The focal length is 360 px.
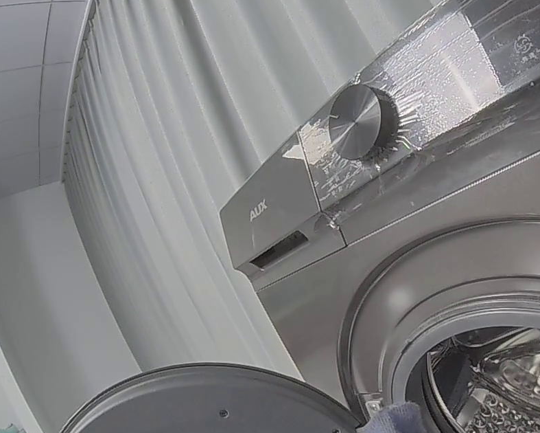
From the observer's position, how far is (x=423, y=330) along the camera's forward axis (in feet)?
0.94

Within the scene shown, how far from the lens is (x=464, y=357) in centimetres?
55.5

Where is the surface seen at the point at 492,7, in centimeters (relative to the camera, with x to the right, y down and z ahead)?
(12.5, -13.5, 17.5)

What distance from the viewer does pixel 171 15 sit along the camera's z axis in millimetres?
1448

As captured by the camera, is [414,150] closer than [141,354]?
Yes

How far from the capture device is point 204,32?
1.29 metres

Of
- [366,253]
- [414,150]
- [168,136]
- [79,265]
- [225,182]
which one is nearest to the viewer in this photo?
[414,150]

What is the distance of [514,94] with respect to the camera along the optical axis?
170 millimetres

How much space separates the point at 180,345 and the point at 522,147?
2.53 m

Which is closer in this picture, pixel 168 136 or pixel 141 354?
pixel 168 136

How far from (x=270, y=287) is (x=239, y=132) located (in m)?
0.91

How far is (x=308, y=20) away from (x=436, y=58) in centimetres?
81.9

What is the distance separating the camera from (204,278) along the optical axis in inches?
69.45

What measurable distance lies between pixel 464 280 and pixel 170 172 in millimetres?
1635

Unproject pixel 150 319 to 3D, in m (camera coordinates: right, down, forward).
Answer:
(-0.953, 0.770, 2.783)

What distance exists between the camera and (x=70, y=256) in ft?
12.99

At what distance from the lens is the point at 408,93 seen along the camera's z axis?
0.23m

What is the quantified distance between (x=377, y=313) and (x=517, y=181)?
0.20 meters

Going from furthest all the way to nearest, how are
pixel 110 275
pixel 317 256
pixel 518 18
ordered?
pixel 110 275 → pixel 317 256 → pixel 518 18

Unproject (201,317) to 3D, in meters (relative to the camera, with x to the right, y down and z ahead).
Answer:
(-0.385, 0.530, 1.948)

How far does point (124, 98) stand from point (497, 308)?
2.24 m

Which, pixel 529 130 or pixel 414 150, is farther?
pixel 414 150

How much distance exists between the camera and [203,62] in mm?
1350
